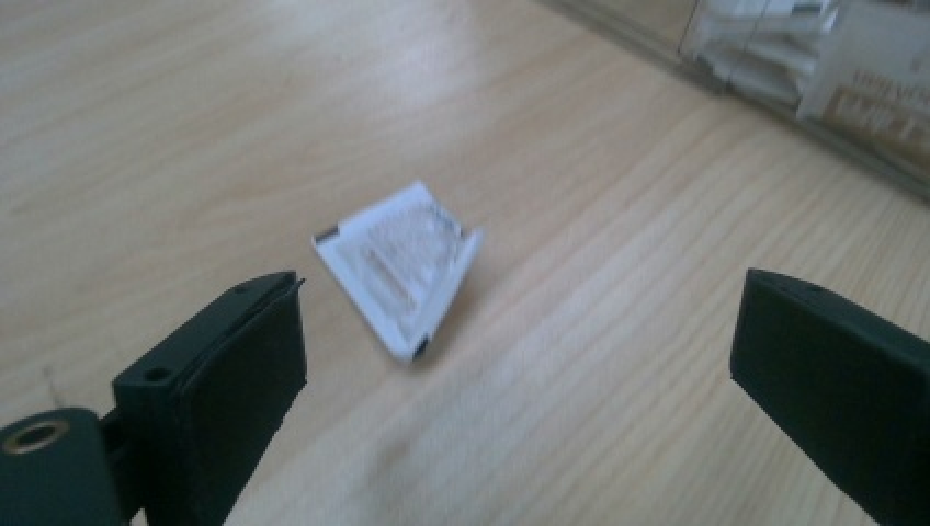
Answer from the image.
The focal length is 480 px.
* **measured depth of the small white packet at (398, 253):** 17 cm.
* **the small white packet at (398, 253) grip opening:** 5 cm.
